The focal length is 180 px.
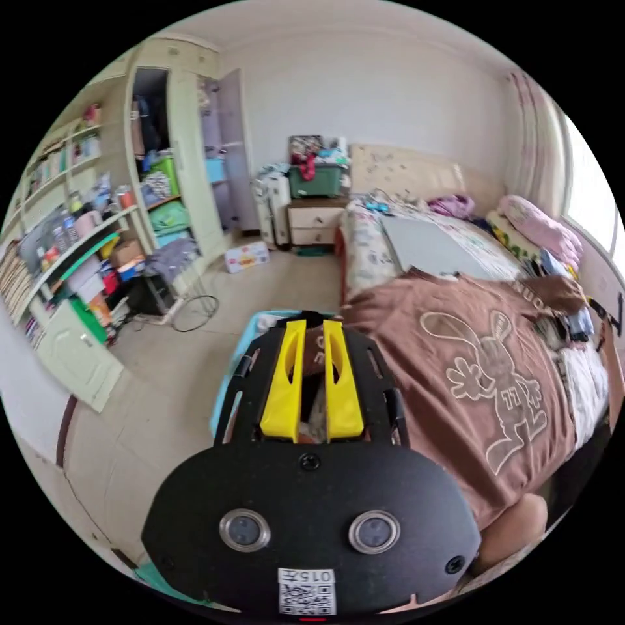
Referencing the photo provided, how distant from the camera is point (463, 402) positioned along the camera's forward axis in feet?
0.976

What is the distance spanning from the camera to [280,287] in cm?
154.8

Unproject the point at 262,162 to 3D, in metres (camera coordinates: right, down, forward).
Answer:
(-0.618, -1.804, 1.611)

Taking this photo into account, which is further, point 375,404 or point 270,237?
point 270,237

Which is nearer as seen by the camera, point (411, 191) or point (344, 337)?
point (344, 337)

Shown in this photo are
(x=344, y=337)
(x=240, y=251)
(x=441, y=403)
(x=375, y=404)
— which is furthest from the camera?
(x=240, y=251)

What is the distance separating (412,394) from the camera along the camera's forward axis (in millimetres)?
340

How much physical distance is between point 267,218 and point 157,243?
113.7cm

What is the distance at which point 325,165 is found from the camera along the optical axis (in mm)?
1468

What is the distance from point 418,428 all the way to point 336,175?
2108 millimetres

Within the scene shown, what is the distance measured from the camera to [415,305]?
528 millimetres

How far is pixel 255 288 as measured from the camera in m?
1.563

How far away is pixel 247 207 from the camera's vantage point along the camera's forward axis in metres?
2.146

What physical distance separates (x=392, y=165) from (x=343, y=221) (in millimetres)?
1088

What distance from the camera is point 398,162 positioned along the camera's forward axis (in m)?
1.516

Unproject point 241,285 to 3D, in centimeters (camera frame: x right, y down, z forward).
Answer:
(-68.9, -30.3, 160.5)

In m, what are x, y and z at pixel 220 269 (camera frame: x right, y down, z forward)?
(-1.064, -0.540, 1.852)

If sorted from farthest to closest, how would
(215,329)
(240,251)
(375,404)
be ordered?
(240,251) → (215,329) → (375,404)

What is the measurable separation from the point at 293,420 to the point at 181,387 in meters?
1.222

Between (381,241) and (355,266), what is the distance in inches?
12.91

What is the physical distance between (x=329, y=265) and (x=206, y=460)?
1.820m

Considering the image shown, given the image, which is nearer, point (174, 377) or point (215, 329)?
point (174, 377)

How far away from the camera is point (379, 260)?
80.2 cm
